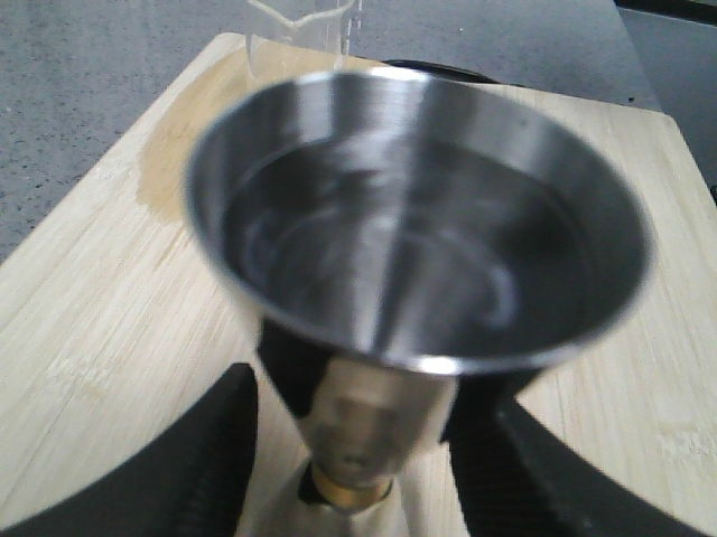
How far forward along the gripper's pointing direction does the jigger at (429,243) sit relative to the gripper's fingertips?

0.6cm.

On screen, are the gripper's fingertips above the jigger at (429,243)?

No.

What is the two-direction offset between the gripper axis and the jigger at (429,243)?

1.5cm to the right / 3.3cm up.

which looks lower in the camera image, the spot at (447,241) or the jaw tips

The jaw tips.

